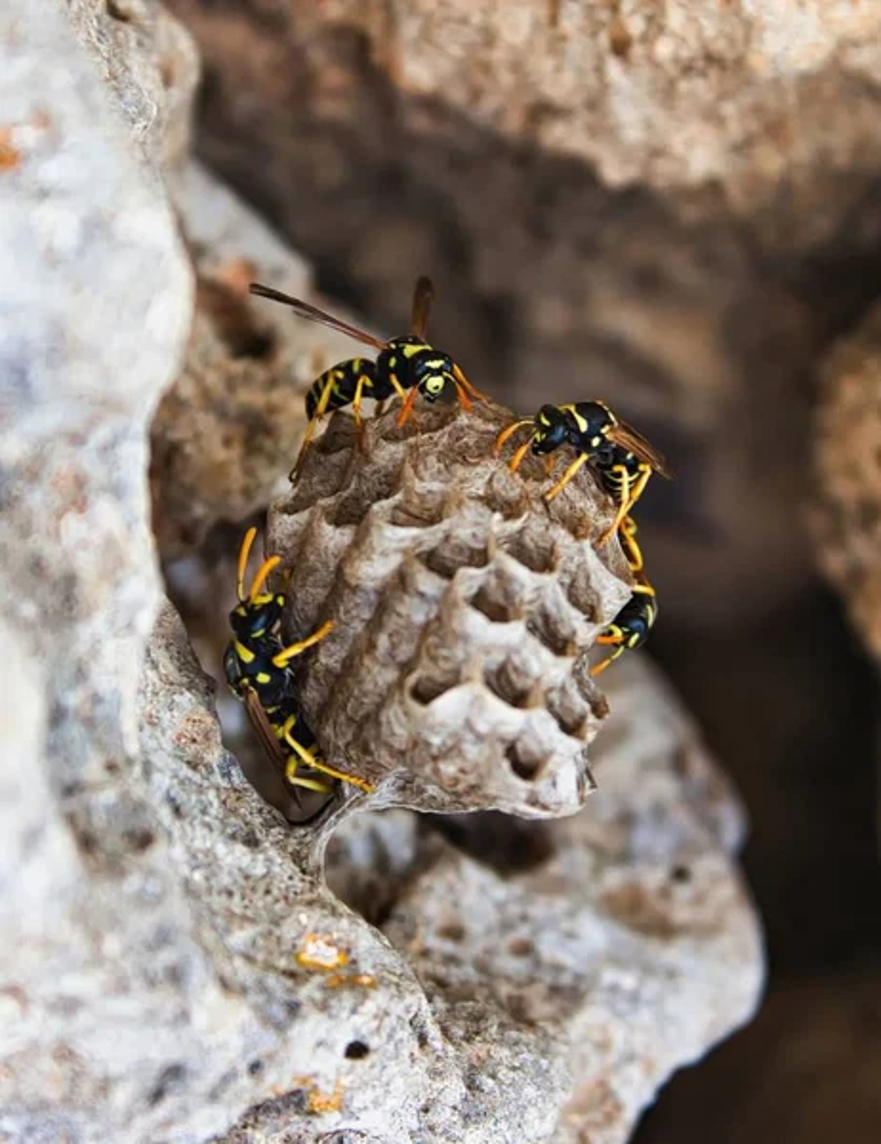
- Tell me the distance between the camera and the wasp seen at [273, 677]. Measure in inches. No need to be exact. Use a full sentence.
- The range from the camera to the wasp seen at [273, 677] is 5 inches.
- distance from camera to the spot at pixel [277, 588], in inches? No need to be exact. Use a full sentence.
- From the viewpoint of this photo, the spot at pixel [277, 588] is 5 inches away.
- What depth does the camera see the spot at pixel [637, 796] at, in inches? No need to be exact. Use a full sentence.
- The spot at pixel [637, 796] is at a depth of 6 inches.
